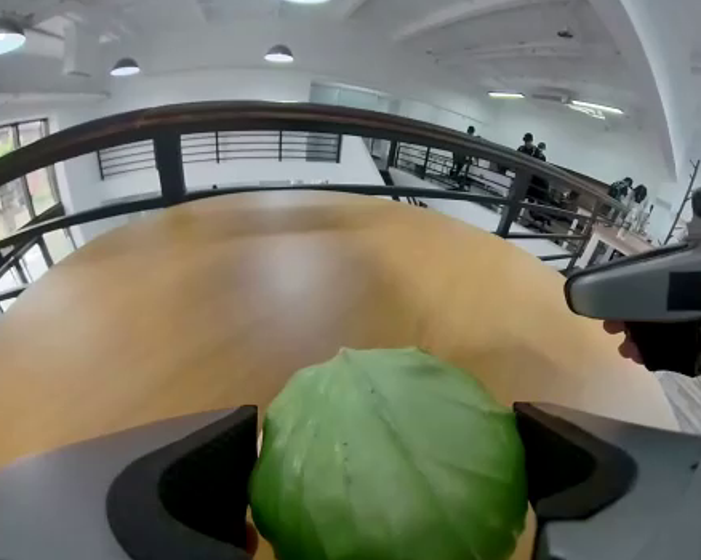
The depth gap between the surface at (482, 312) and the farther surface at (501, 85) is 453 centimeters.
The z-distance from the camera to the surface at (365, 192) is 73 centimeters.
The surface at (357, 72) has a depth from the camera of 502 centimeters.
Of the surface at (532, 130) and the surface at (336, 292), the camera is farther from the surface at (532, 130).
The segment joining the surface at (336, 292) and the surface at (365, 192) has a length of 53 centimeters.
